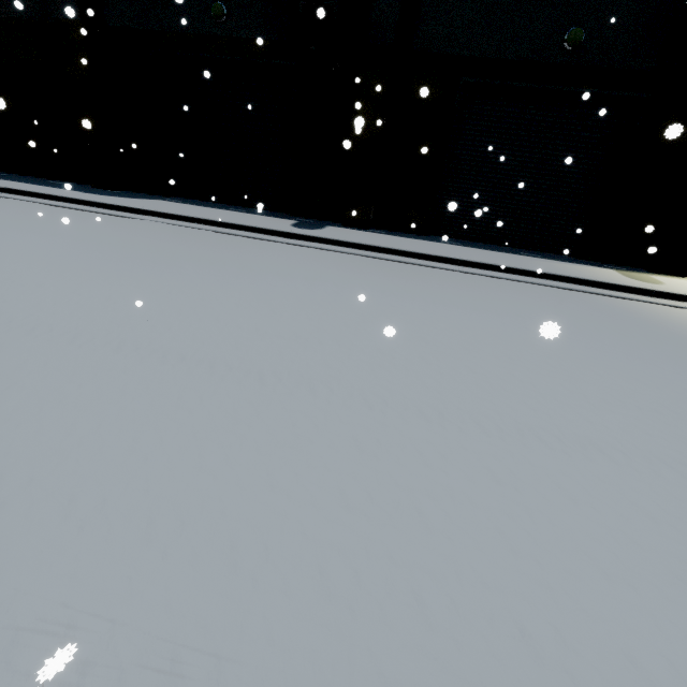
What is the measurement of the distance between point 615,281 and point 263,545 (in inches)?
421

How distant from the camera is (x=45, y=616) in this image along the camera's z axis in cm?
194

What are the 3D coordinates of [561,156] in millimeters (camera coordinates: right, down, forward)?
(6697, -5743, 10531)

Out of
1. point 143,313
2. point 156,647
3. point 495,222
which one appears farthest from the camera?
point 495,222

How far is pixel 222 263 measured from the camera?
7.79m

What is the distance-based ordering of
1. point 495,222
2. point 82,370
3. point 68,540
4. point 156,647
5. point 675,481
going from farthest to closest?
point 495,222 > point 82,370 > point 675,481 > point 68,540 > point 156,647

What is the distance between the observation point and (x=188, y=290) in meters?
6.21

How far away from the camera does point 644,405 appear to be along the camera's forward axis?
4.54 metres

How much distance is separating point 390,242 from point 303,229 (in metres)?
2.75

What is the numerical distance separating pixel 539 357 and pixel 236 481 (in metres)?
4.81

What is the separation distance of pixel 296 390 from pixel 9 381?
2994mm

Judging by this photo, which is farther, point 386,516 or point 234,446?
point 234,446

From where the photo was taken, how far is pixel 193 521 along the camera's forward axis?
251cm

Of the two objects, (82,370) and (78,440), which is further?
(82,370)

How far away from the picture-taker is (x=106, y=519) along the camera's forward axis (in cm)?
246

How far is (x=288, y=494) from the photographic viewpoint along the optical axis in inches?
109

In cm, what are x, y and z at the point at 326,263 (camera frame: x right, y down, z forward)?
(-42, -203, 870)

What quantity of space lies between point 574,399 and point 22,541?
5595 millimetres

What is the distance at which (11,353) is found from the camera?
4.01m

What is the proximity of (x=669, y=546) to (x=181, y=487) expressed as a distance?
3913 mm

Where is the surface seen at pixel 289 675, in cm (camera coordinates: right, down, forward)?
(-29, 177, 183)

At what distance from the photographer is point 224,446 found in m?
3.15

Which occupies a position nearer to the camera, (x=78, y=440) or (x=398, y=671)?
(x=398, y=671)
